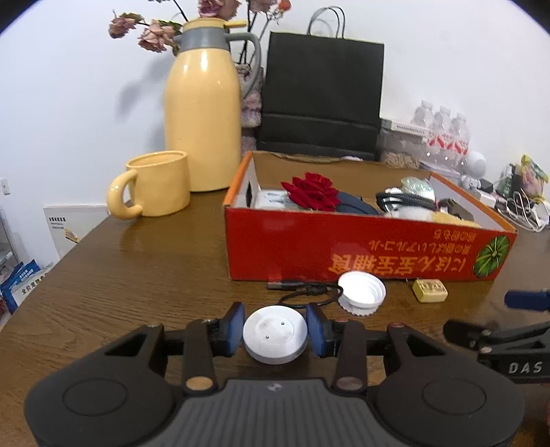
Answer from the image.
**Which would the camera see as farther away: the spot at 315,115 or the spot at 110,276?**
spot at 315,115

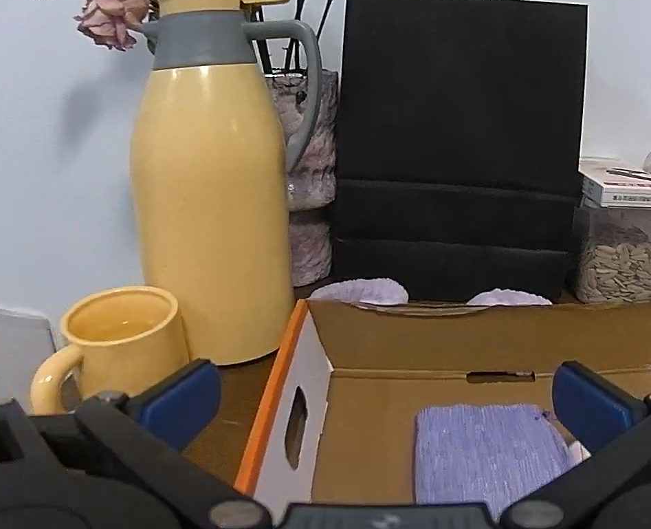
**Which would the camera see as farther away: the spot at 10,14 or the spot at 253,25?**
spot at 10,14

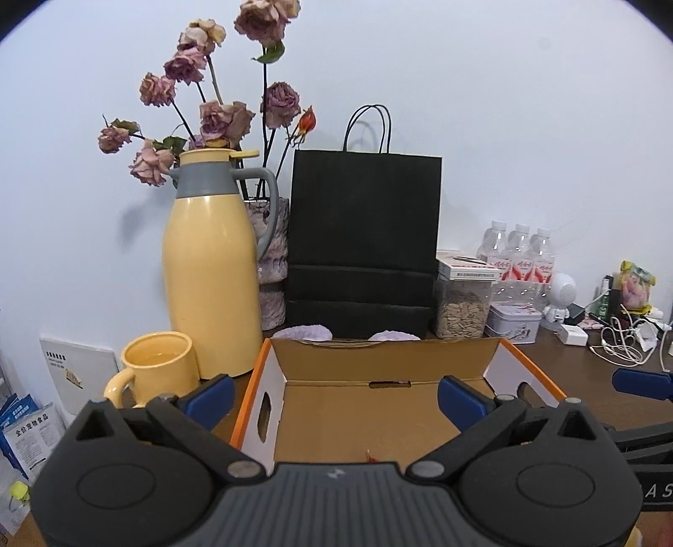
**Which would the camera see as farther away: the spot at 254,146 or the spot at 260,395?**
spot at 254,146

